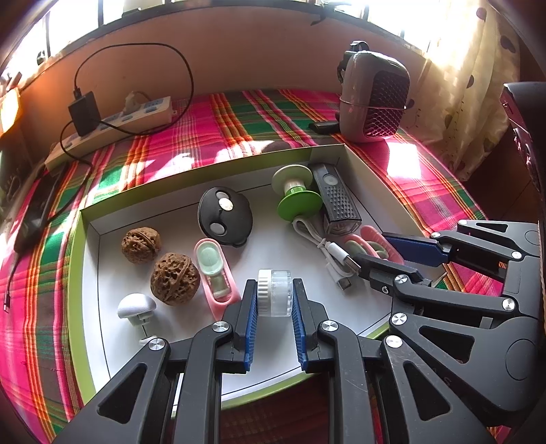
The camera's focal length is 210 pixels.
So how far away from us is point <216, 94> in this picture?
33.9 centimeters
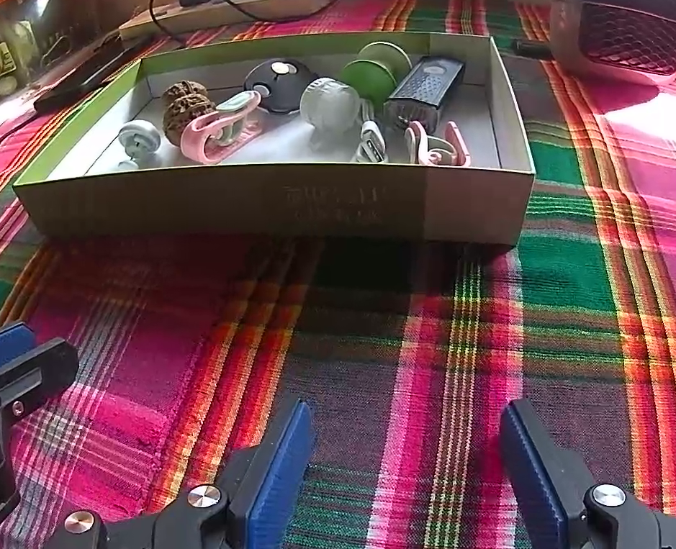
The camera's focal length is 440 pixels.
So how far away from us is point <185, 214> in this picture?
17.7 centimeters
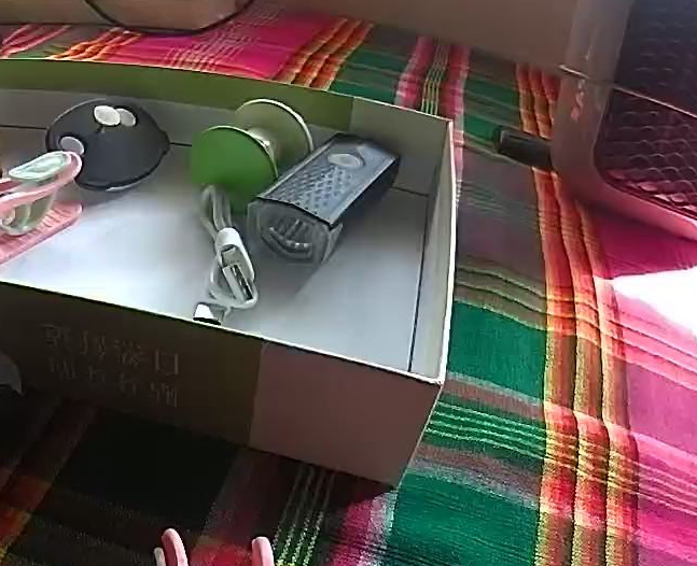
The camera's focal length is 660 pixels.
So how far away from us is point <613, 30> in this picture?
25.8 centimeters
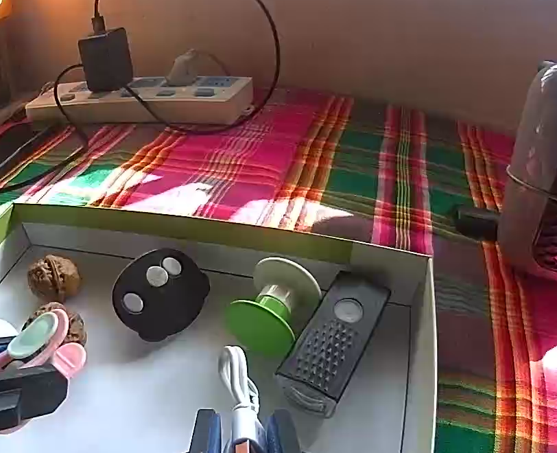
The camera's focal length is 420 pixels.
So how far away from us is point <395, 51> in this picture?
41.3 centimeters
